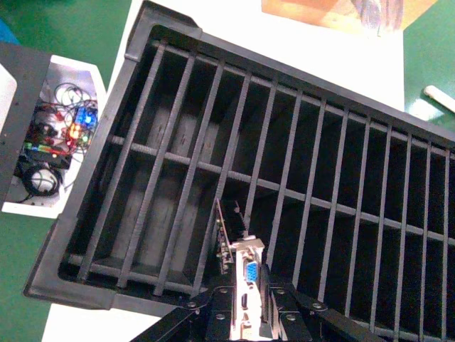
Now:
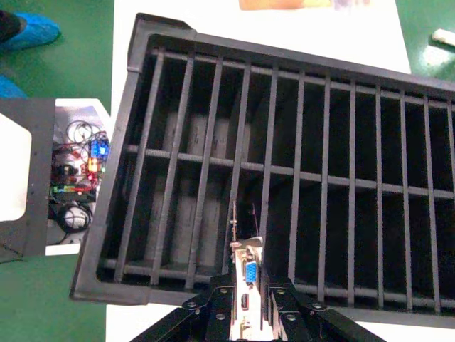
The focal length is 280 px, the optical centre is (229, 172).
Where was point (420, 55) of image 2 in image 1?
[410, 104]
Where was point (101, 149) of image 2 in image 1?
[87, 117]
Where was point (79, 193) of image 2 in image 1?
[54, 155]
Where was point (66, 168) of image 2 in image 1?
[45, 128]
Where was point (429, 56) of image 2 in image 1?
[418, 107]
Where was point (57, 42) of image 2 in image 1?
[64, 1]
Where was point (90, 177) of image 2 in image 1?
[69, 143]
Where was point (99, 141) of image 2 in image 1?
[87, 109]
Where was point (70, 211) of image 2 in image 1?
[39, 172]
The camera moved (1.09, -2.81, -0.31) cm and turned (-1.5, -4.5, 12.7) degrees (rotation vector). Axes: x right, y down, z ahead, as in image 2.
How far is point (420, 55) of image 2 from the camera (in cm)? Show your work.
Match in image 1: (410, 104)
Lens distortion: small
Without the rotation = (410, 104) rotated by (1.5, 4.5, -12.7) degrees = (423, 49)
Disparity in y = 49 − 55 = -6 px, too small to triangulate
Depth by eye ≈ 148.0 cm
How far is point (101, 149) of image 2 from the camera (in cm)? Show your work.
Match in image 1: (87, 117)
Lens distortion: small
Without the rotation = (87, 117) rotated by (1.5, 4.5, -12.7) degrees = (104, 141)
Disparity in y = 141 − 149 = -8 px, too small to triangulate
Depth by eye ≈ 102.0 cm
